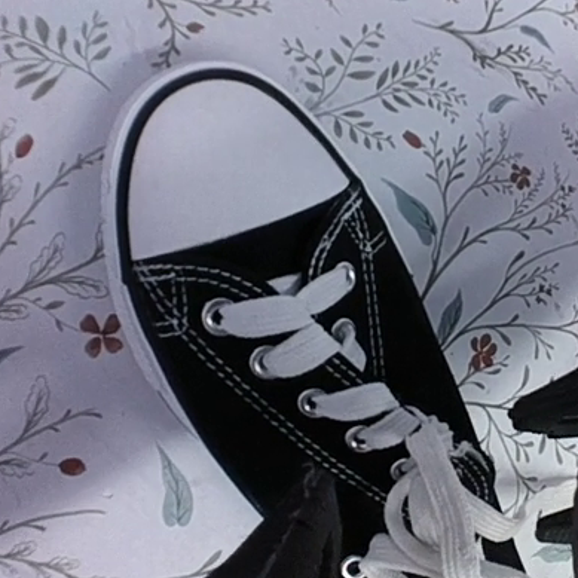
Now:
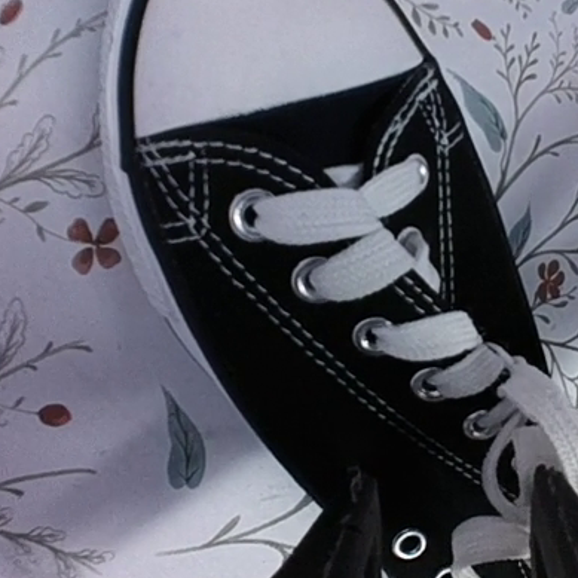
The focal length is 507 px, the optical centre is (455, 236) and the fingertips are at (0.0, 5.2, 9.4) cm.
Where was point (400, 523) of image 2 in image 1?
[345, 551]
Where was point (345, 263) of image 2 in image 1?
[287, 350]
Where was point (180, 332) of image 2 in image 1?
[170, 402]
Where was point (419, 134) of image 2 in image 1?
[346, 246]
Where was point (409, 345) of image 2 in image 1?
[340, 409]
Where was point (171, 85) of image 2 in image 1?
[155, 223]
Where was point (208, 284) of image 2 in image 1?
[189, 366]
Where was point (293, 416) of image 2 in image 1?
[256, 464]
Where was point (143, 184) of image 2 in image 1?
[139, 294]
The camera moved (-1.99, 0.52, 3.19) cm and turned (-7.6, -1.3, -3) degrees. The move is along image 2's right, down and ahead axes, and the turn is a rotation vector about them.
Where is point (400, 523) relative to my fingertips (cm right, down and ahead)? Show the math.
Same point in image 1: (345, 551)
Lens distortion: too large to triangulate
Estimated depth ≈ 10.3 cm
Right of the camera ≈ -1.3 cm
Down from the camera ≈ 6.6 cm
From the fingertips = (right, down, depth) − fingertips = (-1.3, 6.6, 10.3) − (0.0, 5.2, 9.4) = (-1.3, 1.4, 0.9) cm
Would closing now pinch that exact spot? maybe
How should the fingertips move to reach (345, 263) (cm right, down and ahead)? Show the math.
Same point in image 1: (287, 350)
Lens distortion: too large to triangulate
Estimated depth ≈ 9.1 cm
Right of the camera = (x − centre x) × depth / focal length = (345 − 455) × 9.1 / 507 = -2.0 cm
Down from the camera = (y − centre y) × depth / focal length = (263 − 236) × 9.1 / 507 = 0.5 cm
From the fingertips = (right, down, depth) − fingertips = (-2.0, 0.5, 9.1) − (0.0, 5.2, 9.4) = (-2.0, -4.7, -0.3) cm
Would closing now pinch that exact spot? no
